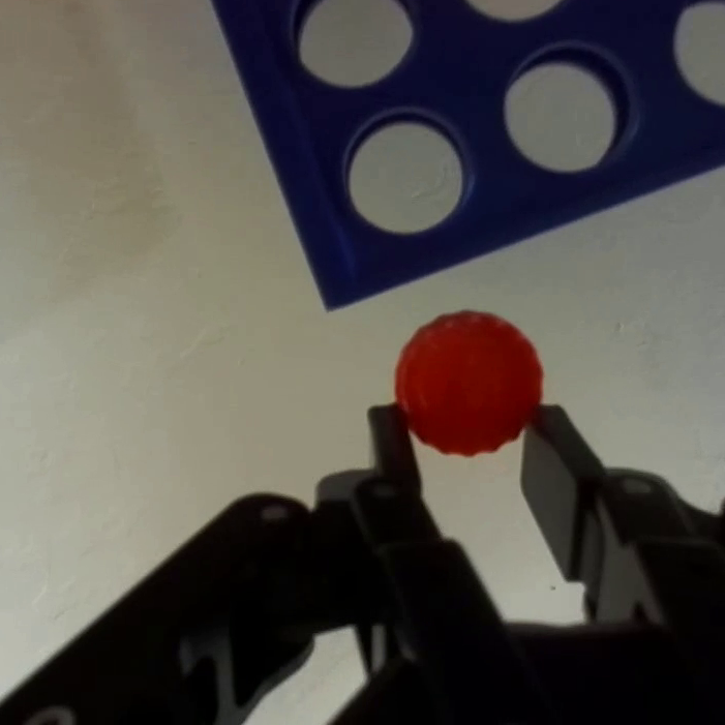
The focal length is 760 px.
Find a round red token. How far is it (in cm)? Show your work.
Pixel: (469, 376)
Opposite edges: (437, 319), (501, 445)
Size in the image = √((501 - 437)² + (445 - 319)²) = 141 px
Actual size ≈ 3.1 cm
Depth = focal length · actual size / size in the image = 760 · 3.1 / 141 = 16.7 cm
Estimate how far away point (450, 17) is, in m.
0.158
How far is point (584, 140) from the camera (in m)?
0.338
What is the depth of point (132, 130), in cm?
34.7
